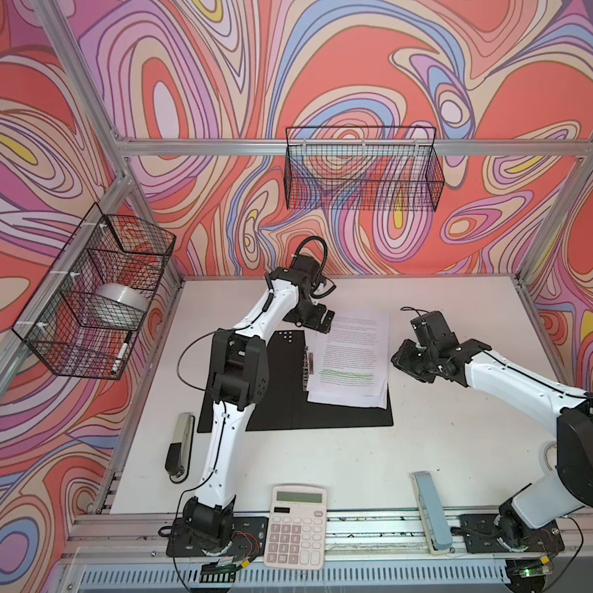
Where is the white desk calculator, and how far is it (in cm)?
(298, 513), 75.5 cm
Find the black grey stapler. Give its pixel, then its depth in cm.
(177, 459), 79.8 cm
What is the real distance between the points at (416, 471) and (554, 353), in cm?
60.3
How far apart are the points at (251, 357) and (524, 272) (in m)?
1.041
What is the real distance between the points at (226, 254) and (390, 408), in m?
0.722
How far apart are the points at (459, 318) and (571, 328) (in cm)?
30.3
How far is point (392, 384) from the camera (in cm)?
97.9
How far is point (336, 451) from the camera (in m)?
0.868
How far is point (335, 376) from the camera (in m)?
0.990
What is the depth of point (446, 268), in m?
1.271
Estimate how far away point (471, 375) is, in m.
0.619
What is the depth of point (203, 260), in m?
1.220
